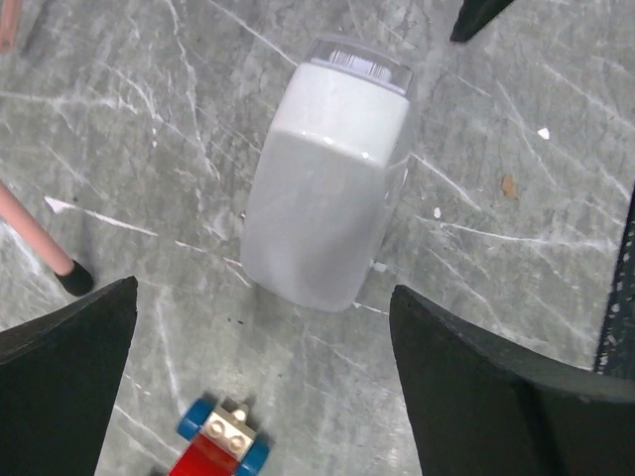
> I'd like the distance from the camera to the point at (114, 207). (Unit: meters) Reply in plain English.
Its depth is about 0.322 m.
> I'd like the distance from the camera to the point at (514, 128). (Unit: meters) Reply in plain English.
Its depth is about 0.346 m.
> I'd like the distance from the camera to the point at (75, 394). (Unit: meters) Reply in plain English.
Its depth is about 0.100 m.
